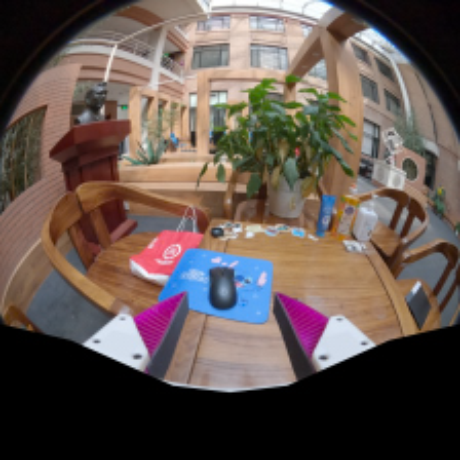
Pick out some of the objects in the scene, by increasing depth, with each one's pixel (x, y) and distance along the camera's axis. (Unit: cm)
- black computer mouse: [222, 292]; 35.9 cm
- blue mouse pad: [253, 276]; 44.6 cm
- white bottle: [366, 220]; 54.7 cm
- blue canister: [327, 206]; 57.1 cm
- small sticker: [300, 233]; 64.4 cm
- red paper bag: [161, 257]; 70.2 cm
- green potted plant: [284, 146]; 86.2 cm
- wooden chair: [231, 202]; 94.3 cm

